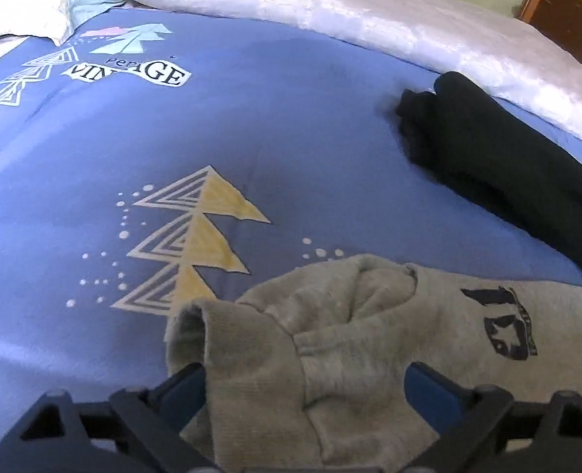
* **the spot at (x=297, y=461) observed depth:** 127 millimetres.
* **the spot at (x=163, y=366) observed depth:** 163 millimetres.
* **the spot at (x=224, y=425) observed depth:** 124 millimetres.
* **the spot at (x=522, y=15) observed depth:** 1491 millimetres.
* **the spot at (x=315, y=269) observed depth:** 186 millimetres.
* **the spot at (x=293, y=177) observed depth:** 283 millimetres.
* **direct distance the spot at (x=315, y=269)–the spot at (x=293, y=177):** 117 millimetres.
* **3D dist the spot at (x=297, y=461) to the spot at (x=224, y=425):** 34 millimetres.
